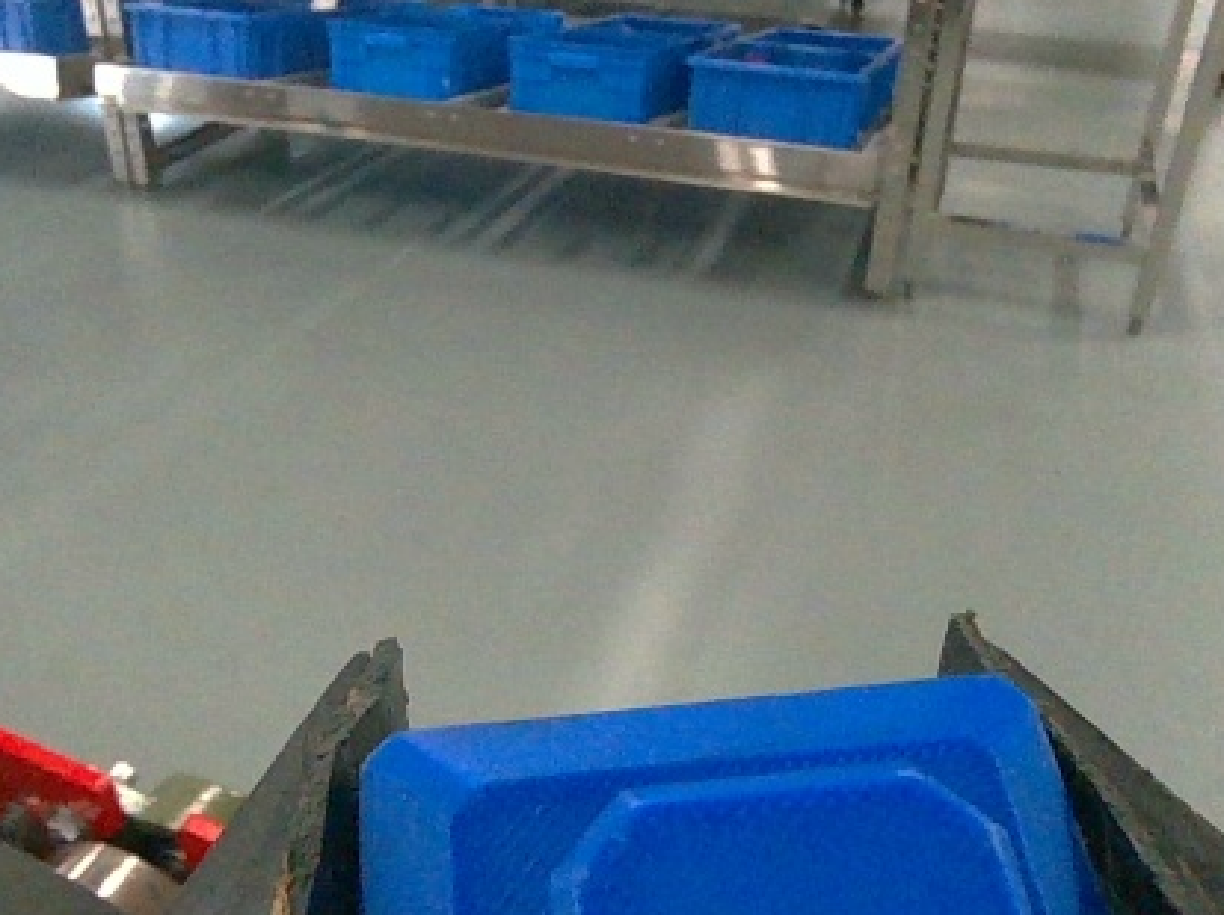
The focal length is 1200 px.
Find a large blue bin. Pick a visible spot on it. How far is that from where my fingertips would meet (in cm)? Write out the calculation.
Where the fingertips would meet: pixel (670, 700), depth: about 10.0 cm
Large blue bin: pixel (772, 901), depth: about 6.6 cm
Ahead = object depth - fingertip depth = 6.6 - 10.0 = -3.4 cm
Right of the fingertips: about 0.3 cm
Down from the fingertips: about 0.3 cm
Distance = sqrt(ahead^2 + right^2 + down^2) = sqrt((-3.4)^2 + 0.3^2 + 0.3^2) = 3.4 cm
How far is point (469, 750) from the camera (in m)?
0.07
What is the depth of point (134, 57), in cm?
293.0
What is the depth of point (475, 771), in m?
0.07
